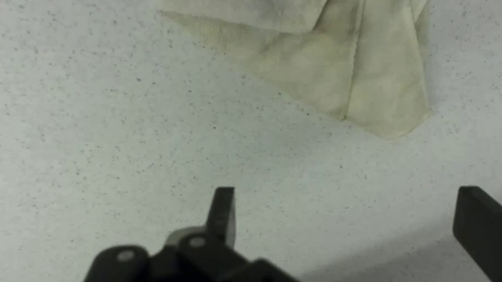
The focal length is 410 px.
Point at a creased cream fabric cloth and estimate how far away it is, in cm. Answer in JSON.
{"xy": [313, 22], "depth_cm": 25.9}
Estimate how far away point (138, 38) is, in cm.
25.7
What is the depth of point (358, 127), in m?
0.352
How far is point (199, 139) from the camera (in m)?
0.319
